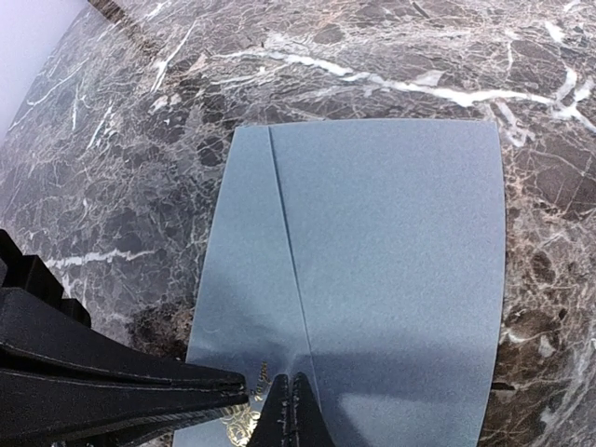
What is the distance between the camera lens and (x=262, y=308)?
11.0 centimetres

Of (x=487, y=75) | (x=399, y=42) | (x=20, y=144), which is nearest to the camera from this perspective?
(x=487, y=75)

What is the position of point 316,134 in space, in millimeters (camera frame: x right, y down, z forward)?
(11, -36, 124)

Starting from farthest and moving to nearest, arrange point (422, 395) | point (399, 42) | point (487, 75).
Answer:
point (399, 42), point (487, 75), point (422, 395)

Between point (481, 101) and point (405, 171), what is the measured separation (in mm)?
44

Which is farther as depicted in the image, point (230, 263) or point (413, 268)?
point (230, 263)

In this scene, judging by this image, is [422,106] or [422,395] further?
[422,106]

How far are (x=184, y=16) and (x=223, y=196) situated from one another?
0.188 m

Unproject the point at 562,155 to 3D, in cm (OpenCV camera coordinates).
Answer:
(9.7, -2.5, 8.3)

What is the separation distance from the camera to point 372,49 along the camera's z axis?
0.128 metres

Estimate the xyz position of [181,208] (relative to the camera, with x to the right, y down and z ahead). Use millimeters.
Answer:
(-50, -7, 143)

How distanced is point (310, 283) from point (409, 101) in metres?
0.079

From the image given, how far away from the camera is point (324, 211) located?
0.367ft

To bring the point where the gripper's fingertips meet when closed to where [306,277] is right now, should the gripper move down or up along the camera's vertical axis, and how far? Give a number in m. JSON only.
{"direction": "up", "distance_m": 0.034}

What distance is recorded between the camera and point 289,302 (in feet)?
0.349

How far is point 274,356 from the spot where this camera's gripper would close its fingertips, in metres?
0.013

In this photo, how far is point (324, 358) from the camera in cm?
9.5

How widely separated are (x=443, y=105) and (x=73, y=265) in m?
0.219

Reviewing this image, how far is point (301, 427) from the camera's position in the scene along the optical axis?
0.064m

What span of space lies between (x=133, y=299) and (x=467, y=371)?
0.466 ft

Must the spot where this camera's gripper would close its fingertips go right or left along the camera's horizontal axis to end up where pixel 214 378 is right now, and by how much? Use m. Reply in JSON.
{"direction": "left", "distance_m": 0.022}

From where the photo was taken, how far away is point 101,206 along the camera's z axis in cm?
17.3

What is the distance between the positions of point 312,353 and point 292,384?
14 mm

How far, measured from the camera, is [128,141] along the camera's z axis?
0.596ft

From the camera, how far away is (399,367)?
8.5 centimetres

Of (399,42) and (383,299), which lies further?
(399,42)

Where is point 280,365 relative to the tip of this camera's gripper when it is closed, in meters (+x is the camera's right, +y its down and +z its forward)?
(-0.003, -0.004, 0.007)
